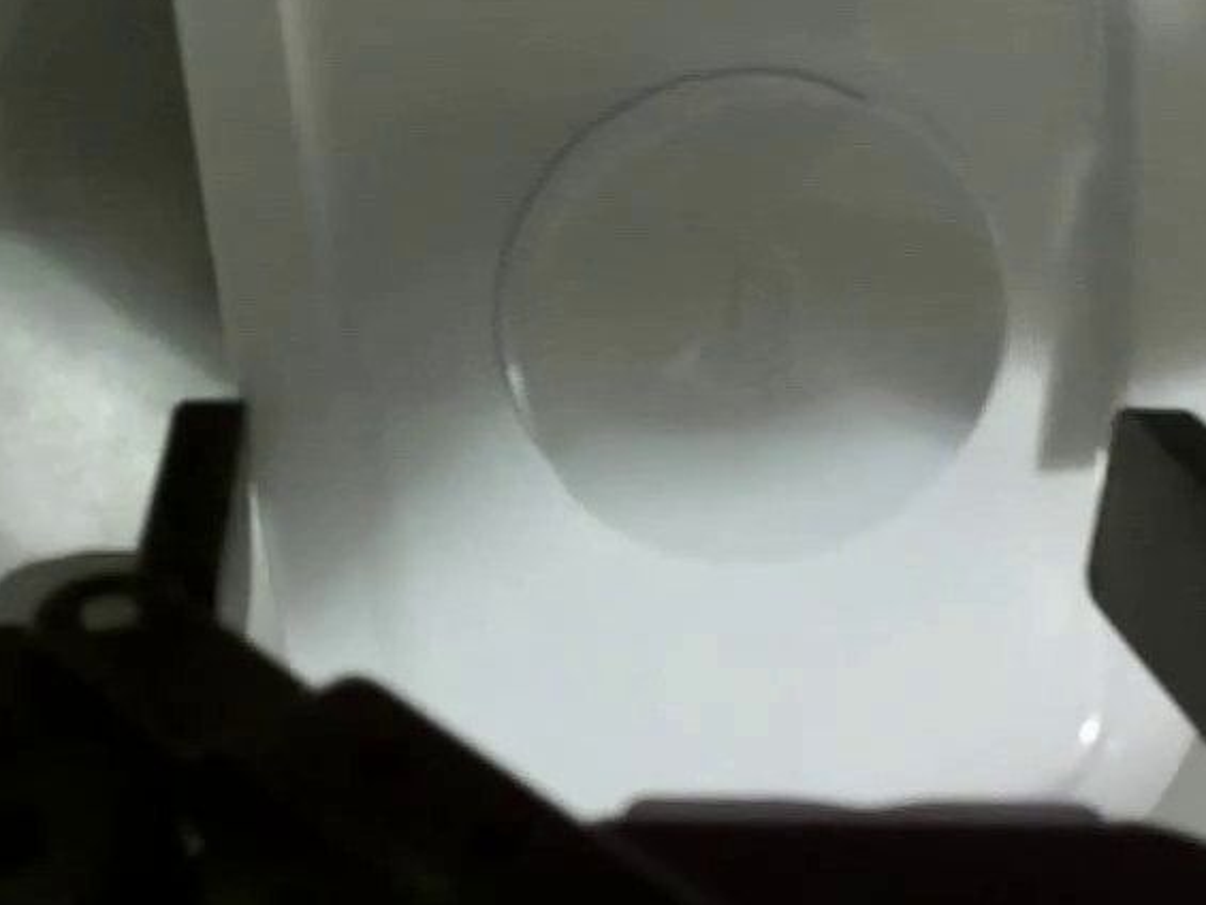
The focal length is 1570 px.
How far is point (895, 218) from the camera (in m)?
0.178
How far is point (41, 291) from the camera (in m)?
0.191
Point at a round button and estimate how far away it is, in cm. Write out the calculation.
Pixel: (748, 289)
Edges: (544, 456), (956, 174)
Span in the image = sqrt((956 - 544)^2 + (456 - 174)^2) = 499 px
True span ≈ 5.7 cm
Distance = focal length * true span / span in the image = 1570 * 5.7 / 499 = 17.9 cm
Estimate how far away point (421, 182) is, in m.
0.174
